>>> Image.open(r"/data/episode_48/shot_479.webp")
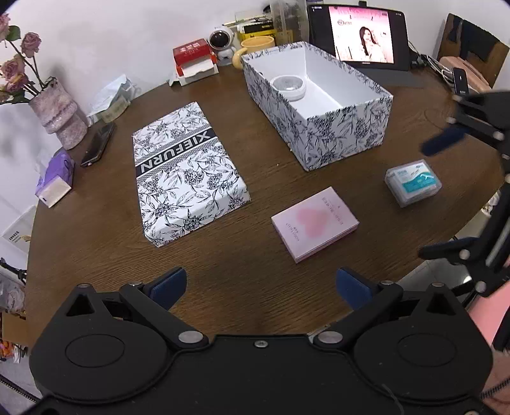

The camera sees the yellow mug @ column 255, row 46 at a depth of 51 centimeters.
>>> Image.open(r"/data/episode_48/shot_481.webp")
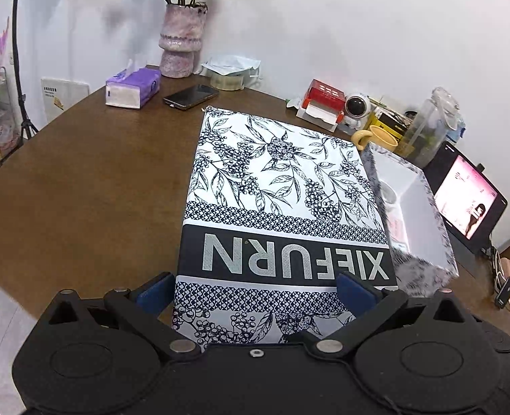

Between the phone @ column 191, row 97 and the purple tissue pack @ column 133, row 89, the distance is 16 centimeters.
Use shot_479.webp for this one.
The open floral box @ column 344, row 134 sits 31 centimeters from the camera.
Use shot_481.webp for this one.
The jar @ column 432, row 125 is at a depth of 52 centimeters.
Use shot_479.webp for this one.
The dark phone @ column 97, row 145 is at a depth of 50 centimeters.
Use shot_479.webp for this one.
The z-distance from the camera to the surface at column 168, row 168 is 36 centimeters.
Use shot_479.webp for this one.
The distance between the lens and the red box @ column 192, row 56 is 54 centimeters.
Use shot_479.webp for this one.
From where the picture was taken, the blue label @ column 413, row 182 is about 29 centimeters away.
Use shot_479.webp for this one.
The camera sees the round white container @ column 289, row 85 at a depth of 44 centimeters.
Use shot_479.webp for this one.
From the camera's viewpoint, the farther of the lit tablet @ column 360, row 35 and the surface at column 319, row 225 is the lit tablet @ column 360, row 35.
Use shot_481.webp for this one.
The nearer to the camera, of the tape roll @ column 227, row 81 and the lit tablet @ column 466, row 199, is the lit tablet.
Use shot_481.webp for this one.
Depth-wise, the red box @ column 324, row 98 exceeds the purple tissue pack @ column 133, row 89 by 16 centimeters.
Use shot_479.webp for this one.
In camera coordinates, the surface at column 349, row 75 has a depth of 35 centimeters.
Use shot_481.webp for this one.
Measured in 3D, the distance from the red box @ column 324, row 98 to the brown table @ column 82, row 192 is 61 centimeters.
